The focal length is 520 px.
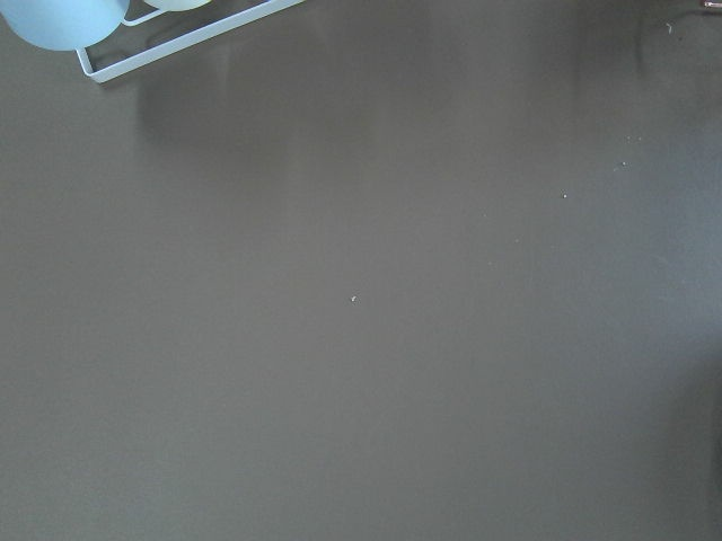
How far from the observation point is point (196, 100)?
387mm

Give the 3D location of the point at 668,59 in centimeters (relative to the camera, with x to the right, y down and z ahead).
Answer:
(22.0, -15.4, 37.5)

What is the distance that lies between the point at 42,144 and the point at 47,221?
5.8 cm

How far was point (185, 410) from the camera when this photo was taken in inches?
15.01

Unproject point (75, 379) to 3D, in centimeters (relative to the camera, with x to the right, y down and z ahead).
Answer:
(-21.0, 7.8, 38.5)

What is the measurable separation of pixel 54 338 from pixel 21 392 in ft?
0.15

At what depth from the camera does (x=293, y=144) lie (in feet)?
1.26

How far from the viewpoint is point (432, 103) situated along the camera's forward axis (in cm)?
38.1

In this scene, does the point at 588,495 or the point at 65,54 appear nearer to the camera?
the point at 588,495

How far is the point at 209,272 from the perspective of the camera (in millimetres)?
383

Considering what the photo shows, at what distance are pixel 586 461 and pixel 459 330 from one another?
0.417ft

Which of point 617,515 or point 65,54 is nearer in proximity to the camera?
point 617,515

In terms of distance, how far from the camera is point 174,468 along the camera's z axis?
38.0 centimetres

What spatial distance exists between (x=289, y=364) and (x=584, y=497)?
22.9 cm

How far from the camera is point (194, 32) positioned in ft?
1.27

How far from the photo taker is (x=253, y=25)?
38.7 centimetres

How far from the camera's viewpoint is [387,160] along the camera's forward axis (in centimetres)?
38.1

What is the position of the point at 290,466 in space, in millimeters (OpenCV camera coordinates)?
(-51, 138, 377)

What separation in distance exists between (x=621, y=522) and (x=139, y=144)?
1.444 ft

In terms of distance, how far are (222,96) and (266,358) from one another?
196 millimetres
